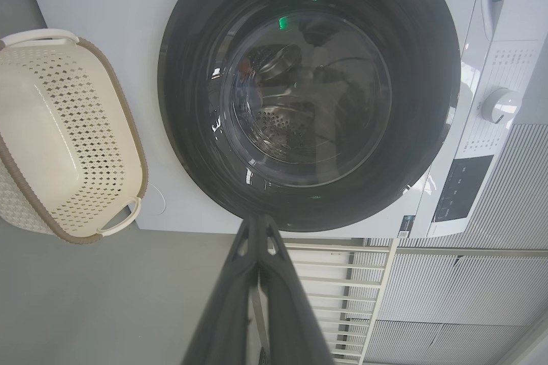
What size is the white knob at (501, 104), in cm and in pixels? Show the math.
Real span ≈ 4.9 cm
Edge pixels: (494, 122), (508, 89)
Span in pixels = √((508 - 494)² + (122 - 89)²) = 36 px
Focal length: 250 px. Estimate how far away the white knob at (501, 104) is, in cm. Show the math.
Depth = focal length · real span / span in pixels = 250 · 4.9 / 36 = 34.0 cm
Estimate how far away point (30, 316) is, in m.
0.390
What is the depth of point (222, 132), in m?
0.451
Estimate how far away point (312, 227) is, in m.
0.483
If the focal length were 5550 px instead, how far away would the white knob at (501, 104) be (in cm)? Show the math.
Depth = focal length · real span / span in pixels = 5550 · 4.9 / 36 = 755.4 cm
